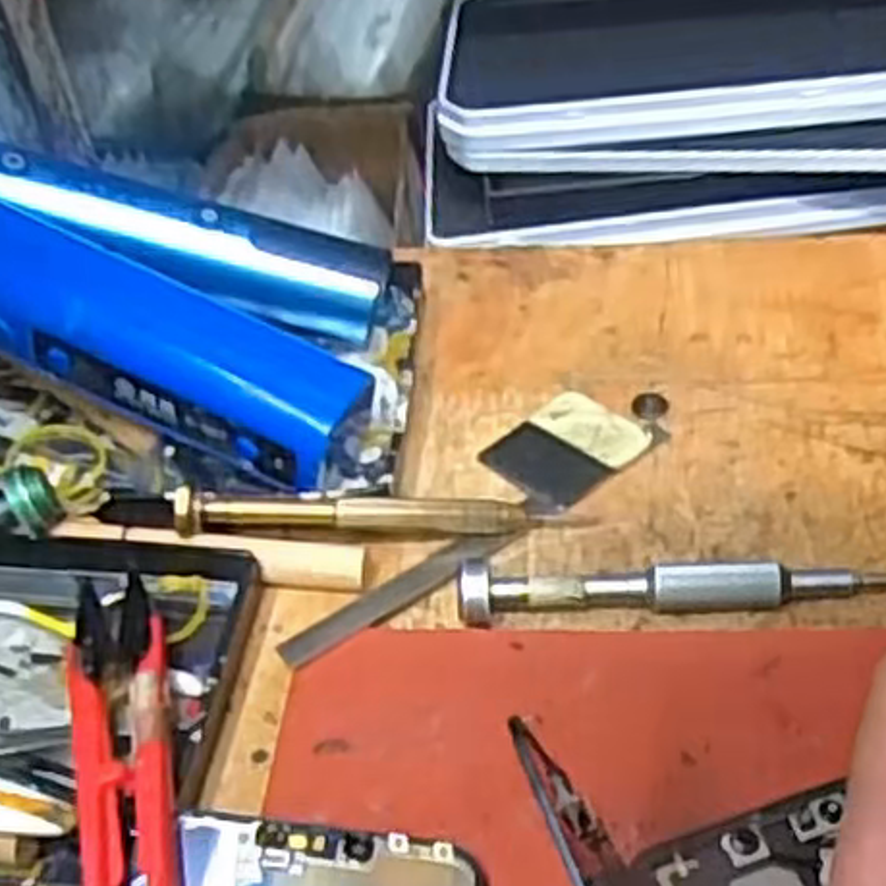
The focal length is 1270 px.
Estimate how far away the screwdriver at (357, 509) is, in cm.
34.2
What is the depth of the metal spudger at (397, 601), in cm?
33.5
